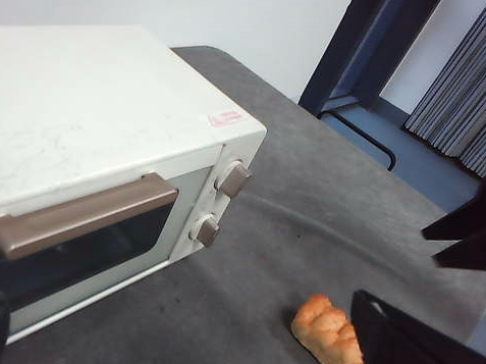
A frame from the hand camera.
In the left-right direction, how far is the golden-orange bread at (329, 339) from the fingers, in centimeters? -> 15.8 cm to the right
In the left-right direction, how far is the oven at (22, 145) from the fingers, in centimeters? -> 10.6 cm to the left
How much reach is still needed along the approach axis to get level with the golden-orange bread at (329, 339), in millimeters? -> 311 mm
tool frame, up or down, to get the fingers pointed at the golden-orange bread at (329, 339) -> down
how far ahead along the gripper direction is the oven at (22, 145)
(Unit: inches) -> 7.7 in
